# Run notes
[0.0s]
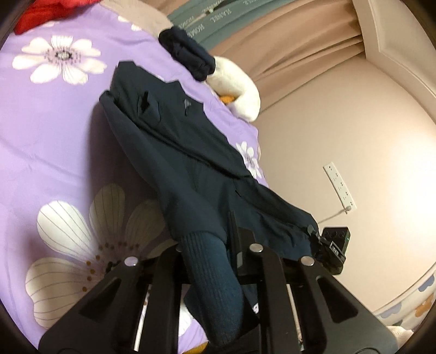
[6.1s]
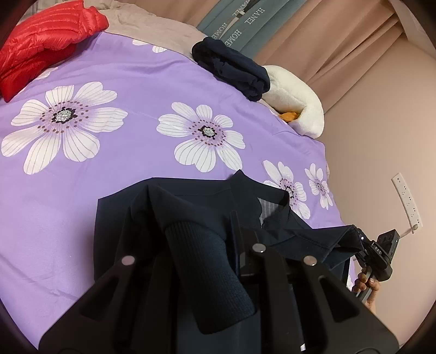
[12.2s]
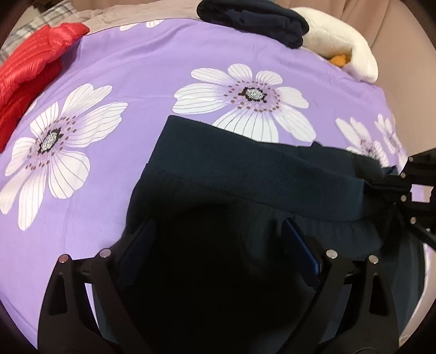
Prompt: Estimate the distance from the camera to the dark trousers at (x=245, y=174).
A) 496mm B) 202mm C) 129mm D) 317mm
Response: C) 129mm

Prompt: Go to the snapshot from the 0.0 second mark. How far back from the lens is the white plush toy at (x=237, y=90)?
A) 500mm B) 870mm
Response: B) 870mm

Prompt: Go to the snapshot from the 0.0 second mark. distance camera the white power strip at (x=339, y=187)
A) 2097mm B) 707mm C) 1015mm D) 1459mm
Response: C) 1015mm

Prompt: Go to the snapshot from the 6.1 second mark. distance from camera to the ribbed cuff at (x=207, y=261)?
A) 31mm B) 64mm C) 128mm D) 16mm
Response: B) 64mm

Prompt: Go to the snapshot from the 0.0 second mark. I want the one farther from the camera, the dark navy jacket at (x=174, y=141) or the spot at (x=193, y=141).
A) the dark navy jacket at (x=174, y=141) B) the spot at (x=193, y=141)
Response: B) the spot at (x=193, y=141)

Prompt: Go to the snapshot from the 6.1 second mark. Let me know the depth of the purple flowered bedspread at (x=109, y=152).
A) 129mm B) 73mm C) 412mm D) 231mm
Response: D) 231mm

